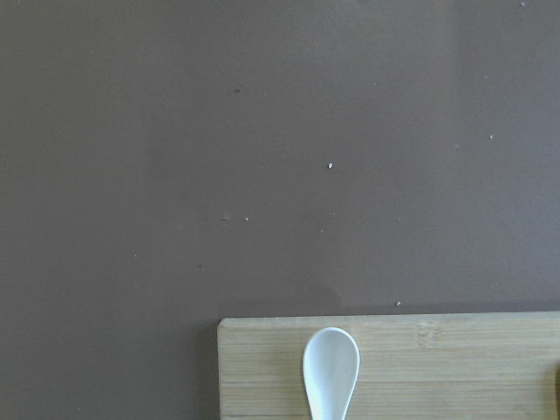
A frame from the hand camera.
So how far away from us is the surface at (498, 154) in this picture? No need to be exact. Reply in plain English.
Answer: Looking through the camera, the surface at (498, 154) is about 285 mm away.
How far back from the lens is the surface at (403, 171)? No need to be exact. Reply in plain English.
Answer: Looking through the camera, the surface at (403, 171) is about 290 mm away.
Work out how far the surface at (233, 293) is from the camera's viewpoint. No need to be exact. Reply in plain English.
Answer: In camera coordinates, the surface at (233, 293) has a depth of 299 mm.
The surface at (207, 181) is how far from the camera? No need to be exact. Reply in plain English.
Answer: Relative to the camera, the surface at (207, 181) sits at a depth of 299 mm.
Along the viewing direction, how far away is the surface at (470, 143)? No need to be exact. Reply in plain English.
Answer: From the viewpoint of this photo, the surface at (470, 143) is 286 mm away.
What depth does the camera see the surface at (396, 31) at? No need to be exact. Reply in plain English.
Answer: In camera coordinates, the surface at (396, 31) has a depth of 289 mm.
